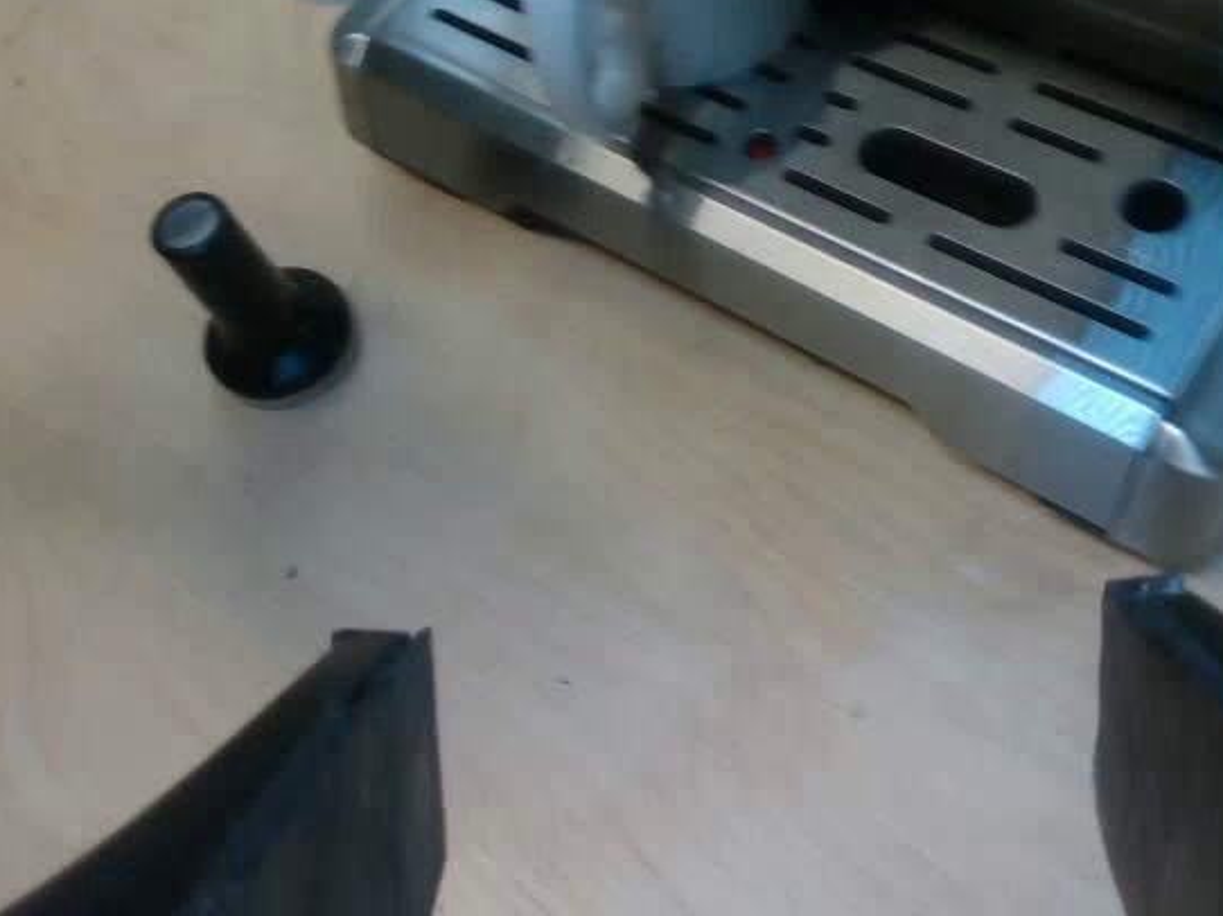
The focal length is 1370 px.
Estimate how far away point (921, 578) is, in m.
0.403
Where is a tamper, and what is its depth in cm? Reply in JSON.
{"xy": [251, 307], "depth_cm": 43.5}
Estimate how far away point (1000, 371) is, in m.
0.373
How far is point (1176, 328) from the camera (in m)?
0.369
